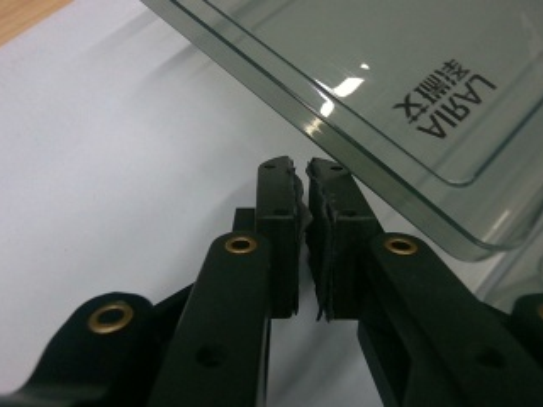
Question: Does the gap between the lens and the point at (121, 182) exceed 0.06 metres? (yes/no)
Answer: yes

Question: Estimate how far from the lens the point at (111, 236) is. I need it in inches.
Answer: ~4.4 inches

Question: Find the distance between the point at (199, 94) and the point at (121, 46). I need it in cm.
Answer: ~4.3 centimetres

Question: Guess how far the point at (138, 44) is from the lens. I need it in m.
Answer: ~0.146 metres

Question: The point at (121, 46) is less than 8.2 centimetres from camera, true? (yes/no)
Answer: no

